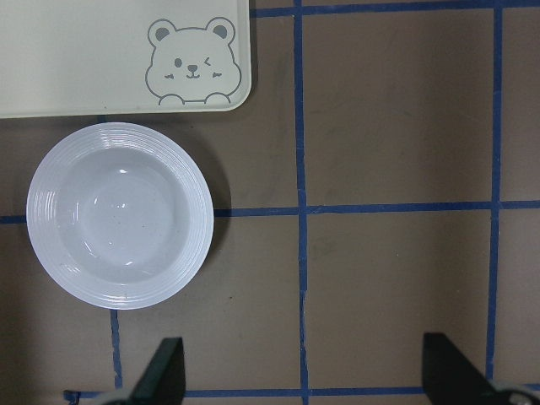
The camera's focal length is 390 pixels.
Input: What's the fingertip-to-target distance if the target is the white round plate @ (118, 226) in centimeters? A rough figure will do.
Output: ~39 cm.
